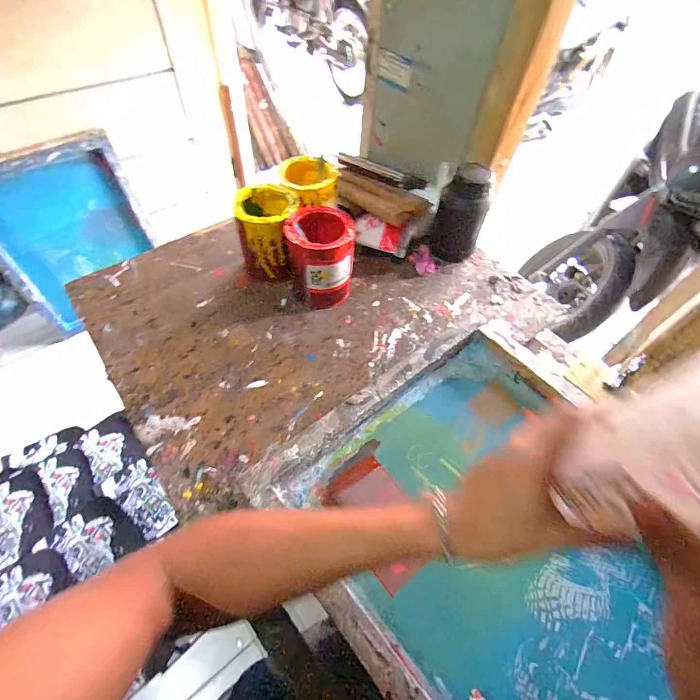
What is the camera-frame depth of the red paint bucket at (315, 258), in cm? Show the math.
Opposite edges: (319, 206), (319, 309)
True size across the view ≈ 17.9 cm
Apparent size = 309 - 206 = 103 px
Focal length ≈ 370 px
Depth = focal length · true size / apparent size = 370 · 17.9 / 103 = 64.3 cm
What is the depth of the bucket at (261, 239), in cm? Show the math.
Opposite edges: (269, 183), (257, 279)
True size across the view ≈ 17.6 cm
Apparent size = √((269 - 257)² + (279 - 183)²) = 97 px
Depth = focal length · true size / apparent size = 370 · 17.6 / 97 = 67.1 cm
